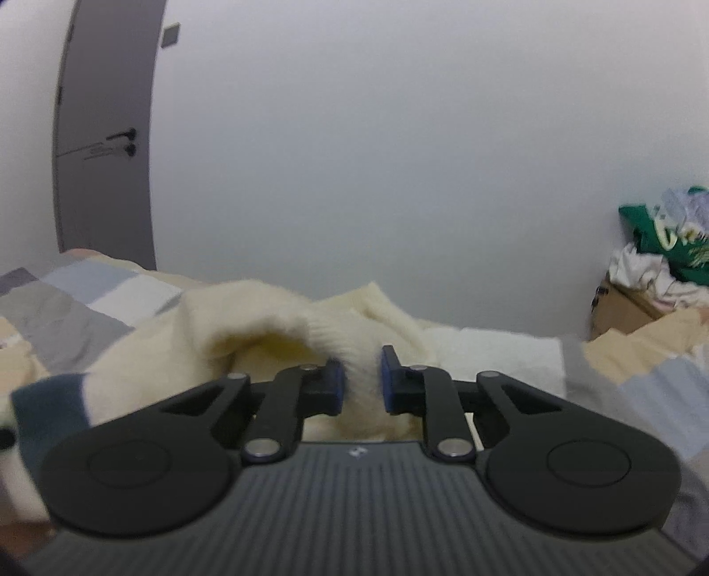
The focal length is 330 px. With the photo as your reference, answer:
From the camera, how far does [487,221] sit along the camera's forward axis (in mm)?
877

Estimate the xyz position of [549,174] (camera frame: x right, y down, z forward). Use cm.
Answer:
(53.0, -28.4, 79.4)

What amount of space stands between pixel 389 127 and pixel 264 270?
1.970 feet

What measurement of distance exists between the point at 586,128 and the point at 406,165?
559 mm

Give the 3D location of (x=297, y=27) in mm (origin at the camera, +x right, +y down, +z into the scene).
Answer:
(-197, -758, 787)

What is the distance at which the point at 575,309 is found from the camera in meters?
0.889

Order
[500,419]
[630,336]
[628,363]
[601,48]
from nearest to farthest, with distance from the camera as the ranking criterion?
[500,419] → [628,363] → [630,336] → [601,48]

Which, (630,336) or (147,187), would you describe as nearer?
(630,336)

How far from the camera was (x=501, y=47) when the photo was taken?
2.305 feet

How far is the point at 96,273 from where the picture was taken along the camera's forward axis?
22.85 inches

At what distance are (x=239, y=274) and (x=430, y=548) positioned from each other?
1145mm

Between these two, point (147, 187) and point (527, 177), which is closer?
point (527, 177)

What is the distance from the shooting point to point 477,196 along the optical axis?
0.861 m

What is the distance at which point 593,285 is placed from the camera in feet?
2.798

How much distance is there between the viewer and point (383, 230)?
0.946m

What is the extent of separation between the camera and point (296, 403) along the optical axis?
7.6cm

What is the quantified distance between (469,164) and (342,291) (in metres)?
0.541

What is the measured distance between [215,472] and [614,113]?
3.705 feet

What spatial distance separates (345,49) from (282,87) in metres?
0.223

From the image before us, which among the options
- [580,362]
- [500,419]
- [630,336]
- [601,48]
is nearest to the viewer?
[500,419]

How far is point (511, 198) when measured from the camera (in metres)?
0.841

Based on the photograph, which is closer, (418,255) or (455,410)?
(455,410)

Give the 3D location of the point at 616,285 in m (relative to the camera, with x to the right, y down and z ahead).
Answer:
(0.728, 0.029, 0.738)
